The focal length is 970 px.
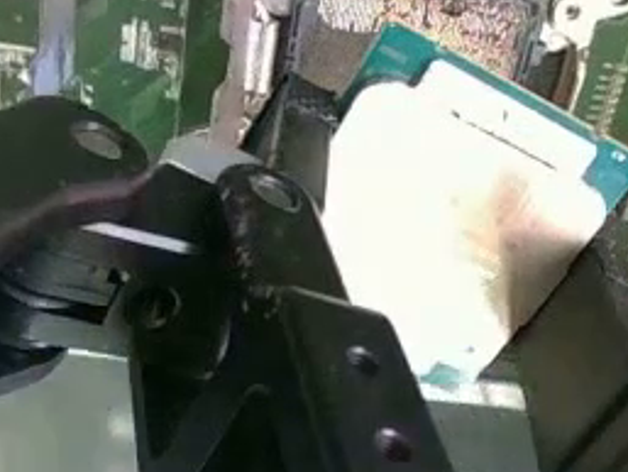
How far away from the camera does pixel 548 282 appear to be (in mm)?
153

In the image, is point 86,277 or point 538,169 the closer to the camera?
point 86,277

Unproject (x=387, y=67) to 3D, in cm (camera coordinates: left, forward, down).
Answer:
(-1.0, 13.7, -2.4)

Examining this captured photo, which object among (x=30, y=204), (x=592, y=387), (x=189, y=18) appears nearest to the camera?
(x=30, y=204)

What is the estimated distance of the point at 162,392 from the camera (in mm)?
111

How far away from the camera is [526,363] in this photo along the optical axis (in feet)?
0.50

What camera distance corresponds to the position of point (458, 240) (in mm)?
149

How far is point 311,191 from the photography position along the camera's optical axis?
128mm

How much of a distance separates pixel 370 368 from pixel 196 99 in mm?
164

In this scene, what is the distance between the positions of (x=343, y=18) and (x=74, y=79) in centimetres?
6.8

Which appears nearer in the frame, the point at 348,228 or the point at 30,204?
the point at 30,204

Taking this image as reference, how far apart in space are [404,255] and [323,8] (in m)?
0.10

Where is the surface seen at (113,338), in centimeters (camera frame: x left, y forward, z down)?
(2.2, 11.0, 1.2)

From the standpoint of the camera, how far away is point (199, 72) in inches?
9.47

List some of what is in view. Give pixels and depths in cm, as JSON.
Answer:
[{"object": "cpu", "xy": [467, 231], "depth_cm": 14.8}]

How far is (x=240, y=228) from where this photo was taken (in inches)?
4.21

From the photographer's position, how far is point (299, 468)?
8.0 cm

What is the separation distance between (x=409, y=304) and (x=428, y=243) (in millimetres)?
12
